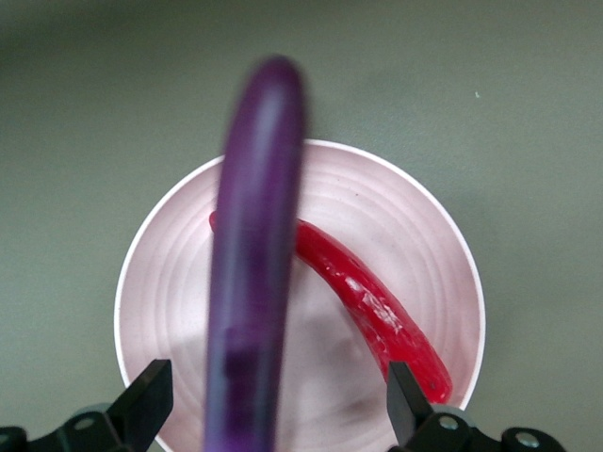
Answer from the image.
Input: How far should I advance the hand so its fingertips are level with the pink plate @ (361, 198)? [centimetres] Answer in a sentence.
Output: The approach-axis offset between the TCP and the pink plate @ (361, 198) is 5 centimetres.
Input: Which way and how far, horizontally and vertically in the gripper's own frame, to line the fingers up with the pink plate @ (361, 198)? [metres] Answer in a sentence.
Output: In the gripper frame, pointing the fingers straight at the pink plate @ (361, 198) calls for a shift of 0.04 metres right and 0.08 metres up.
